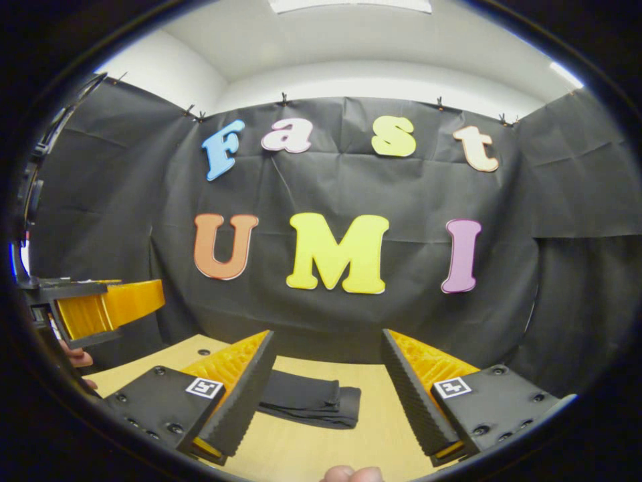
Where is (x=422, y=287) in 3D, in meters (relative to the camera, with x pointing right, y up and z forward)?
(0.365, -0.188, 0.691)

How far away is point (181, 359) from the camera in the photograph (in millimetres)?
571

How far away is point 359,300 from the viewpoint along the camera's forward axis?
731mm

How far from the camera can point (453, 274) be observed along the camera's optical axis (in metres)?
0.667

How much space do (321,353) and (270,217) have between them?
2.112 feet

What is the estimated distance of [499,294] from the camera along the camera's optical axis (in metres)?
0.613

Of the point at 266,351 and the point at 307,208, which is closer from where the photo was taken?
the point at 266,351

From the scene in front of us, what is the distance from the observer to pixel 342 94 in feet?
2.866

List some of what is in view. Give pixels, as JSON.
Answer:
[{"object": "table", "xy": [328, 448]}]

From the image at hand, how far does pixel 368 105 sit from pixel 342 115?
0.143 meters

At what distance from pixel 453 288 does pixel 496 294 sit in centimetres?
22.4

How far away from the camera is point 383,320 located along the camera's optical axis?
708 millimetres

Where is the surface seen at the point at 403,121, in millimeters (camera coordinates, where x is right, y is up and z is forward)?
(355, 598, 754)

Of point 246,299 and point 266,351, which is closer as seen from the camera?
point 266,351

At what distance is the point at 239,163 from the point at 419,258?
0.886 metres

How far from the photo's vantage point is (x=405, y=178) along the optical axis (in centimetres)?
74.0

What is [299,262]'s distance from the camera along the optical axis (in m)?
0.777

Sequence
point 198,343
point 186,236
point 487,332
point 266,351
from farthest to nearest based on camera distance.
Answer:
point 186,236, point 198,343, point 487,332, point 266,351
